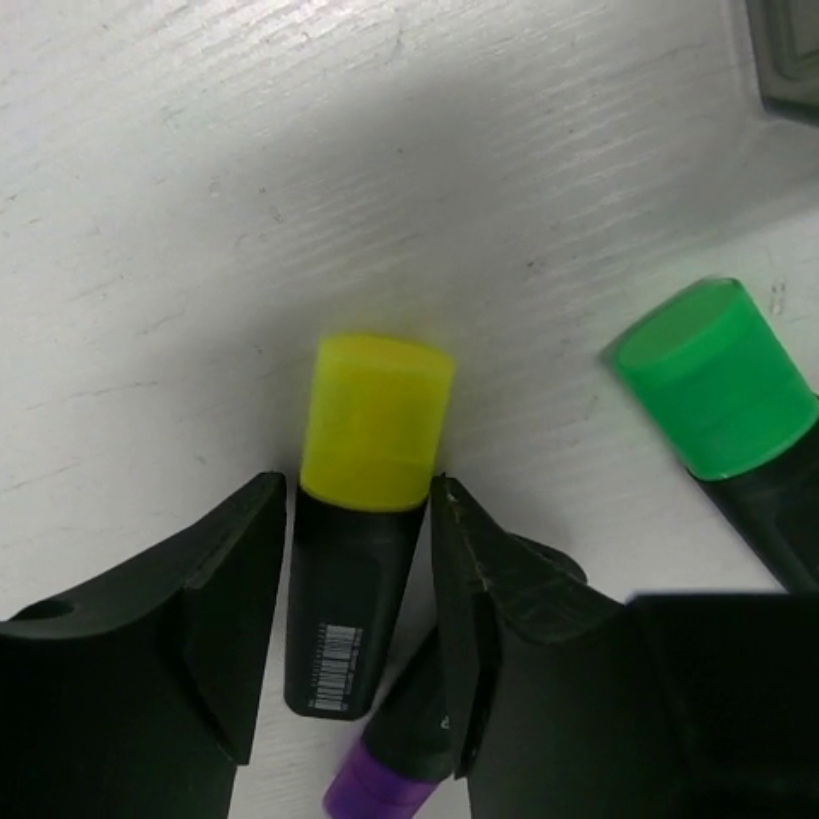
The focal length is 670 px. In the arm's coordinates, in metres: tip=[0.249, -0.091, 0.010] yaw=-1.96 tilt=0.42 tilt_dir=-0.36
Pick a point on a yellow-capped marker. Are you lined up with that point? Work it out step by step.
Yellow-capped marker: pixel (379, 400)
Spot straight below the gripper: (355, 491)
Error right in the image ≈ 0.006 m
Error up in the image ≈ 0.028 m
Image right, in the arm's axes = (cos(yaw), sin(yaw)) = (cos(-1.96), sin(-1.96)) = (-0.379, -0.925)
Image up, in the arm's axes = (-sin(yaw), cos(yaw)) = (0.925, -0.379)
Move = error right × image right + error up × image up = 0.006 × (-0.379, -0.925) + 0.028 × (0.925, -0.379) = (0.024, -0.016) m
New position = tip + move = (0.249, -0.091) + (0.024, -0.016) = (0.273, -0.107) m
Length of the move = √(0.024² + (-0.016)²) = 0.029 m
Lined up (within 0.02 m)? 0.029 ≥ 0.02, so no
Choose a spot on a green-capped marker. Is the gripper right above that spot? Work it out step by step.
Green-capped marker: pixel (705, 365)
Spot straight below the gripper: (355, 491)
Error right in the image ≈ 0.064 m
Error up in the image ≈ 0.037 m
Image right, in the arm's axes = (cos(yaw), sin(yaw)) = (cos(-1.96), sin(-1.96)) = (-0.379, -0.925)
Image up, in the arm's axes = (-sin(yaw), cos(yaw)) = (0.925, -0.379)
Move = error right × image right + error up × image up = 0.064 × (-0.379, -0.925) + 0.037 × (0.925, -0.379) = (0.010, -0.073) m
New position = tip + move = (0.249, -0.091) + (0.010, -0.073) = (0.259, -0.164) m
Length of the move = √(0.010² + (-0.073)²) = 0.074 m
Lined up (within 0.02 m)? 0.074 ≥ 0.02, so no
